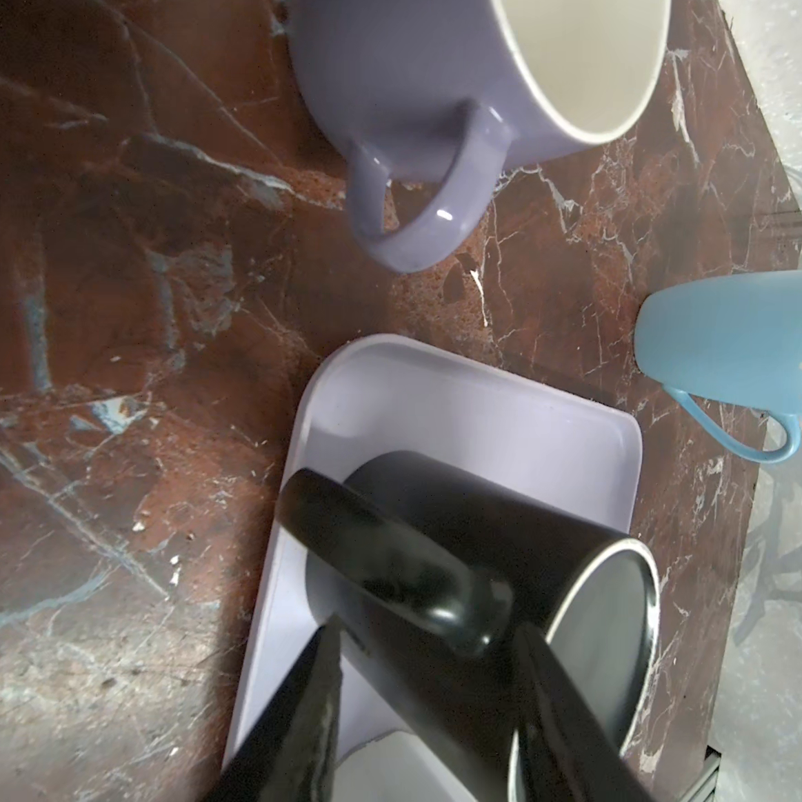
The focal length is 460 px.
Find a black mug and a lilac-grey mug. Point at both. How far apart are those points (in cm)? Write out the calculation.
Black mug: at (440, 558), depth ≈ 10.2 cm
Lilac-grey mug: at (463, 76), depth ≈ 10.5 cm
Offset in the image plane ≈ 10.1 cm
Depth offset = 10.5 - 10.2 = 0.3 cm
Total distance = √(offset in the image plane² + depth offset²) = √(10.1² + 0.3²) = 10.1 cm
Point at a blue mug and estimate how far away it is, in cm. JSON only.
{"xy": [735, 338], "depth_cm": 27.9}
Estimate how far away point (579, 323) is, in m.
0.29
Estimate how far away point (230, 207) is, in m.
0.14
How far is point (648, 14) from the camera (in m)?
0.14
